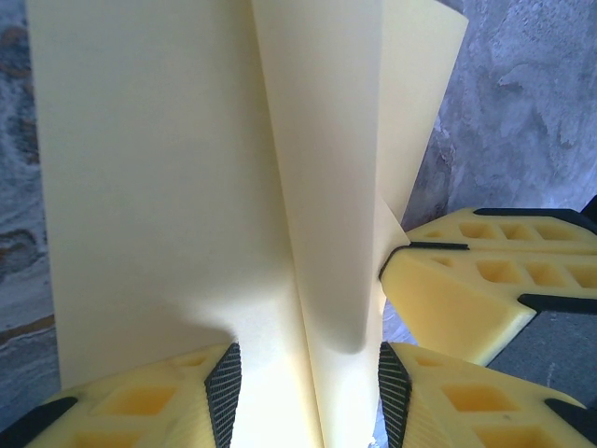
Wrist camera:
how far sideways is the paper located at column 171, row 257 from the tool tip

Maybe 2.6 cm to the left.

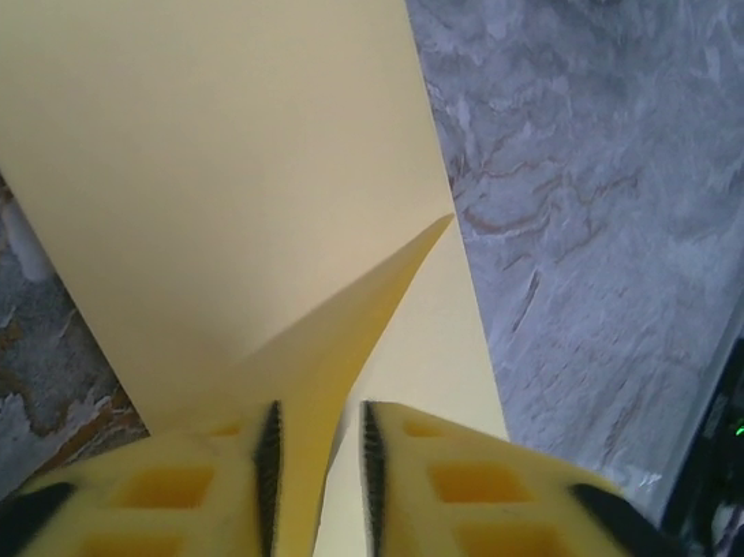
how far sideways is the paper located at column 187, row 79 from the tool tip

Maybe 2.3 cm to the left.

